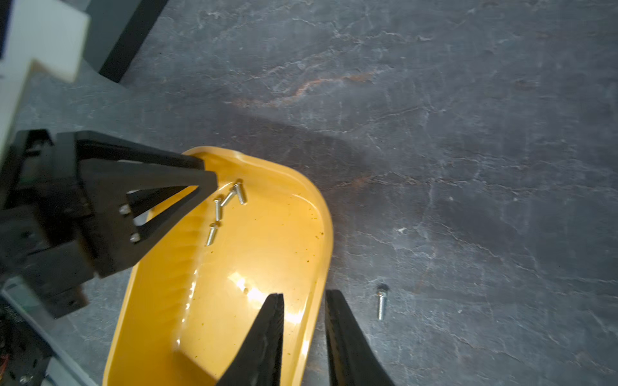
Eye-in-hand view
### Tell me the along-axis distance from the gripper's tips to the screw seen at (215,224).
137mm

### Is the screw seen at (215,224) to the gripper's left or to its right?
left

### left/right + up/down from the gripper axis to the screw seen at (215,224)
left 101mm, down 56mm

